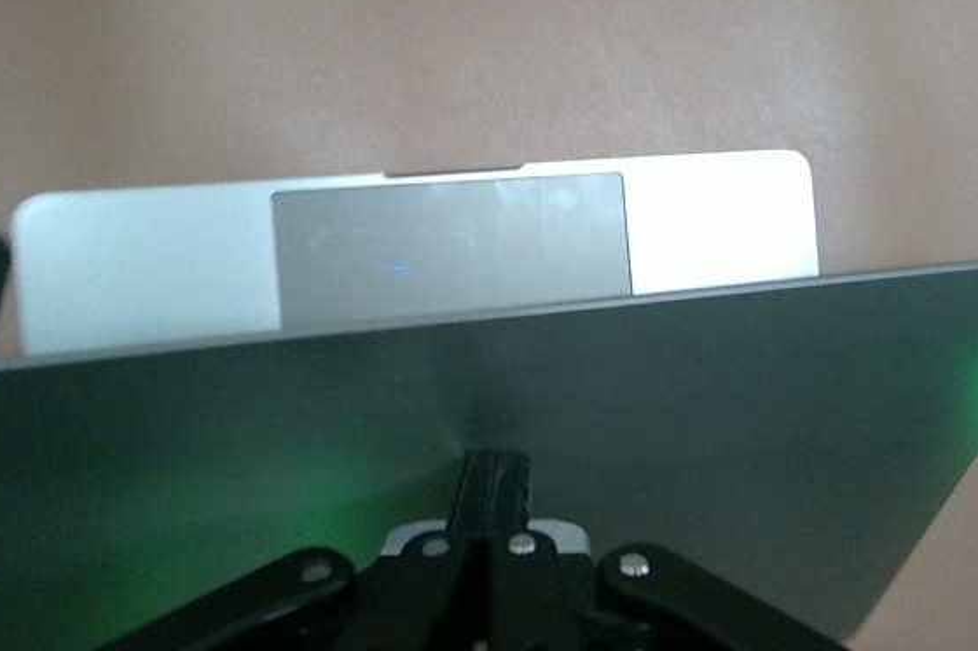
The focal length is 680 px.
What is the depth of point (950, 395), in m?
0.216
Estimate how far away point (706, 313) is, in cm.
17.7
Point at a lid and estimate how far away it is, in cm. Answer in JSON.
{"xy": [709, 424], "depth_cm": 19.5}
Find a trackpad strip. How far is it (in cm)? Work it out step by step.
Location: (449, 246)
Edge pixels: (278, 263), (626, 232)
Apparent size = sqrt((626 - 278)**2 + (263 - 232)**2) = 349 px
Real size ~ 13.4 cm
Depth = focal length * real size / apparent size = 680 * 13.4 / 349 = 26.1 cm
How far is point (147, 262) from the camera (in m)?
0.238
